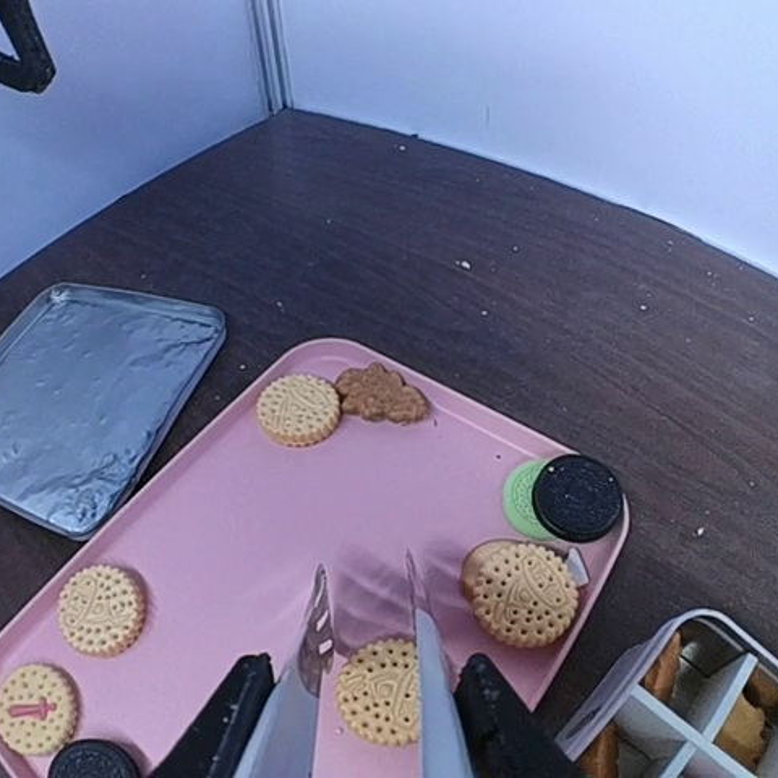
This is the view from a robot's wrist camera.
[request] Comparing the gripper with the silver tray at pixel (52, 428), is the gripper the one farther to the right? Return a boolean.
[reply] True
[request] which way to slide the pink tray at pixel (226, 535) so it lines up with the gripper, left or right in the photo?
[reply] right
